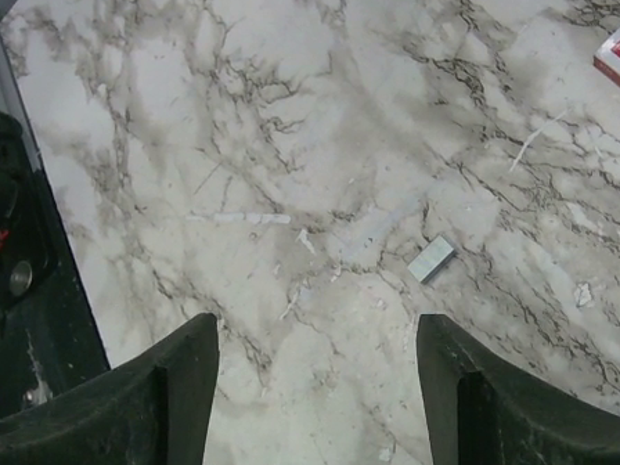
- What's the camera's distance to pixel [314, 360]?
- 30.3 cm
- Is pixel [172, 265] nearer the camera than pixel [411, 277], or is it the reverse?
- pixel [411, 277]
- How far off is pixel [395, 262] from whoever took this picture?
- 29.2 cm
